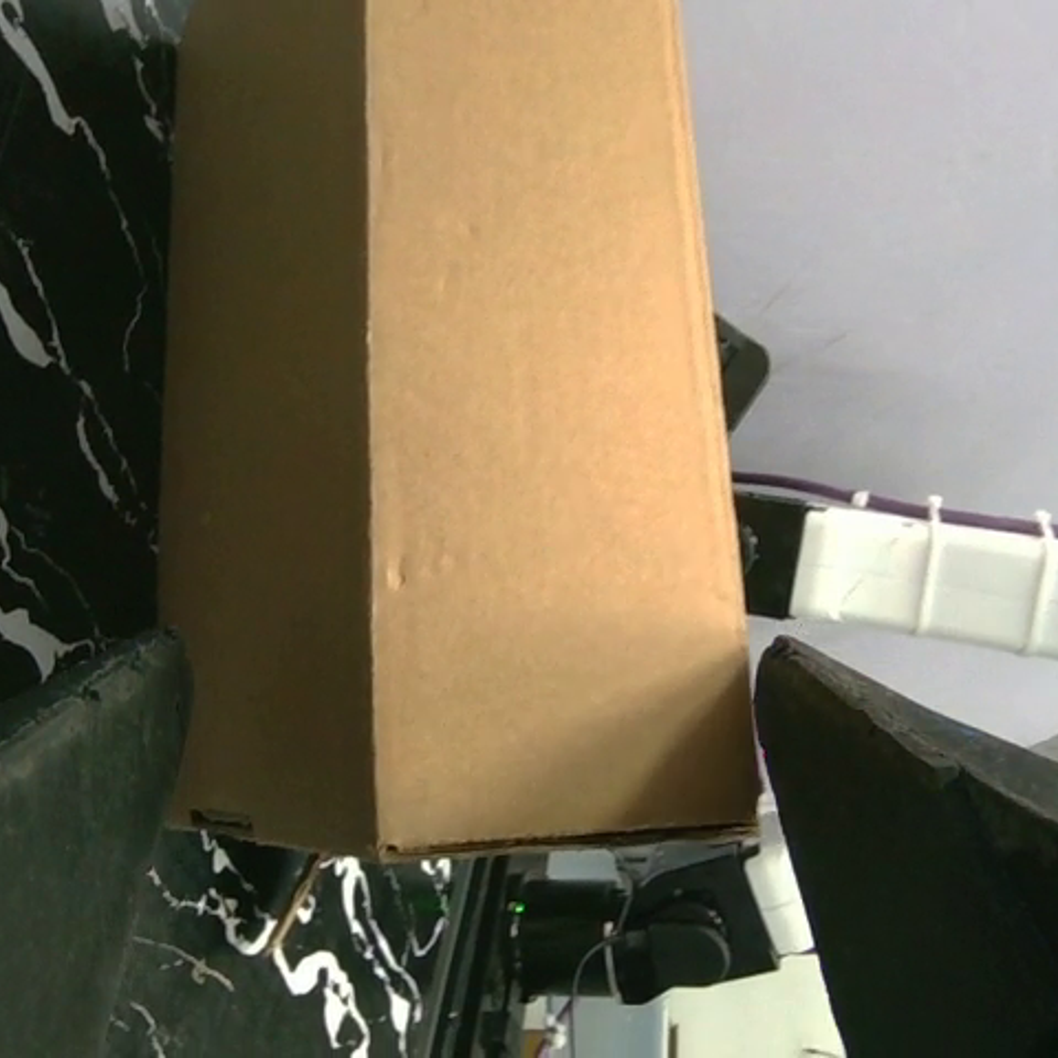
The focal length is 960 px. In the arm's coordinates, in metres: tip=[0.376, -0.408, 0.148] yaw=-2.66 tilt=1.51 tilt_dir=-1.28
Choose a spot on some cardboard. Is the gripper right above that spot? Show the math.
Cardboard: pixel (452, 585)
Where the gripper would land: (470, 651)
Error right in the image ≈ -0.016 m
Error up in the image ≈ 0.005 m
Image right, in the arm's axes = (cos(yaw), sin(yaw)) = (cos(-2.66), sin(-2.66)) = (-0.886, -0.463)
Image up, in the arm's axes = (-sin(yaw), cos(yaw)) = (0.463, -0.886)
Move = error right × image right + error up × image up = -0.016 × (-0.886, -0.463) + 0.005 × (0.463, -0.886) = (0.016, 0.003) m
Goal = tip + move = (0.376, -0.408) + (0.016, 0.003) = (0.392, -0.405) m
Length of the move = √(0.016² + 0.003²) = 0.016 m
Lined up (within 0.02 m)? 0.016 < 0.02, so yes
